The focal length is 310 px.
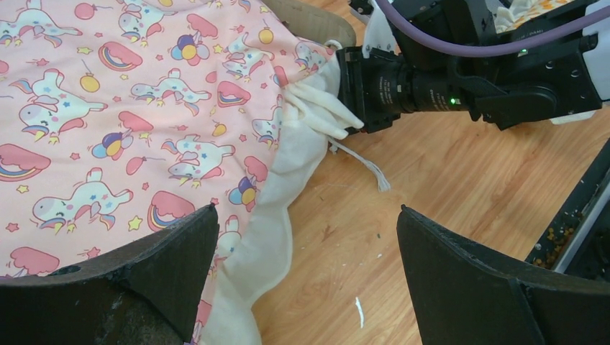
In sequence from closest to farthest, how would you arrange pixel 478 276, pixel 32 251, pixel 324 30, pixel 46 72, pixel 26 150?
pixel 478 276 → pixel 32 251 → pixel 26 150 → pixel 46 72 → pixel 324 30

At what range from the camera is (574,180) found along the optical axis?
0.458 m

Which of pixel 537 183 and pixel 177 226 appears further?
pixel 537 183

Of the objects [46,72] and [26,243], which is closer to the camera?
[26,243]

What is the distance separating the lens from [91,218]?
226 mm

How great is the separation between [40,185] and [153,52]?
15.2cm

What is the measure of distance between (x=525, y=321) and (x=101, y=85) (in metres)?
0.325

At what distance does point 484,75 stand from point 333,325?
298 millimetres

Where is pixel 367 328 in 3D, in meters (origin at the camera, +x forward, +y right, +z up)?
(0.354, 0.065, -0.176)

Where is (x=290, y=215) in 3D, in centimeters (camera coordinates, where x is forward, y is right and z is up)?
(40.4, -2.5, -5.2)

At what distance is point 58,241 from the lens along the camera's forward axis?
0.707 ft

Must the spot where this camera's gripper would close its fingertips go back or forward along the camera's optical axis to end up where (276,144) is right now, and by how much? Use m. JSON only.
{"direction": "forward", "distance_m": 0.131}

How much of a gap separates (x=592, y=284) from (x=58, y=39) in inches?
14.88

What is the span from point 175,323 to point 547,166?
54.5 centimetres

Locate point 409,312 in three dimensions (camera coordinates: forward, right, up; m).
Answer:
(0.365, 0.117, -0.162)

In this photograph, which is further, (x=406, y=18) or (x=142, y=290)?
(x=406, y=18)

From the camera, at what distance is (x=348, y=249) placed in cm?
39.1

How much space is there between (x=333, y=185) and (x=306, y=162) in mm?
122

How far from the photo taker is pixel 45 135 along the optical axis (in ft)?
0.780

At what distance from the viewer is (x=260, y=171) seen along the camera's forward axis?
26.6 cm

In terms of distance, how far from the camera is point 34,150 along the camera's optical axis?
0.231 m

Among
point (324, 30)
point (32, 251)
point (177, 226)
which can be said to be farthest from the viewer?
point (324, 30)

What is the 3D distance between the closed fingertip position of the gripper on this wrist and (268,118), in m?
0.151

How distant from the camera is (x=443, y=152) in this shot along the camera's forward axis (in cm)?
46.1

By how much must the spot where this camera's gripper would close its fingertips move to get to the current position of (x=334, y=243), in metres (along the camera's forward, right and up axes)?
(0.243, 0.031, -0.068)

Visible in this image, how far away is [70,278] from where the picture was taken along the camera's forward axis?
63 millimetres

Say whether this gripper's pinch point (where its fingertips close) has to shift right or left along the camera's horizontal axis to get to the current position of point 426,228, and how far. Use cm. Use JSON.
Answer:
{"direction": "right", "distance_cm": 4.4}
